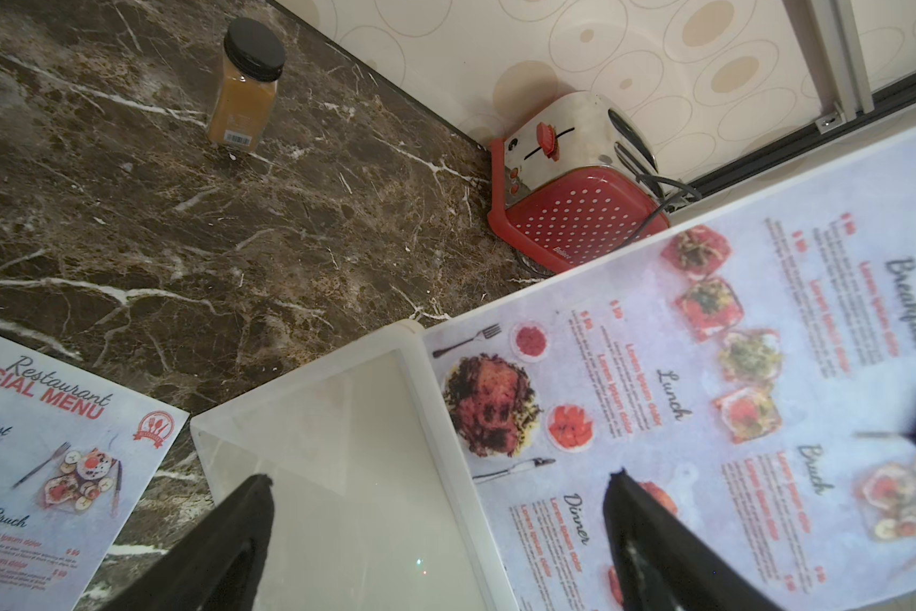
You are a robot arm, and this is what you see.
A straight line from the whitish menu holder at (382, 534) to the spice jar at (253, 50) would be 12.7 inches long.
From the lens, the spice jar is about 10.8 inches away.
In real life, the spice jar is about 4.0 inches long.
